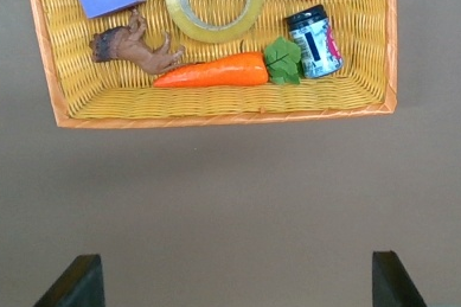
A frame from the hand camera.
Moving the brown toy animal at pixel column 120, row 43 away from the photo's centre by pulling: which side is the puller on, left or right?
left
If the photo were rotated a quarter turn clockwise, would the brown toy animal end up nearer the bottom or top?
top
